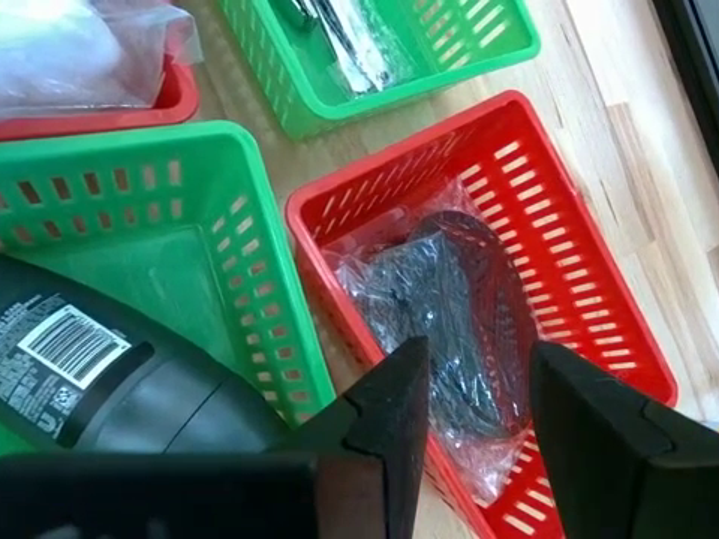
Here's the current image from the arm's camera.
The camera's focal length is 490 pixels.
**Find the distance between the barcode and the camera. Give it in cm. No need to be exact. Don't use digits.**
Thirteen centimetres.

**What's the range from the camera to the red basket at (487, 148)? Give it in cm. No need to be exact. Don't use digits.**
Twenty-one centimetres.

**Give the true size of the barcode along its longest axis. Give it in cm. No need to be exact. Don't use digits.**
Two centimetres.

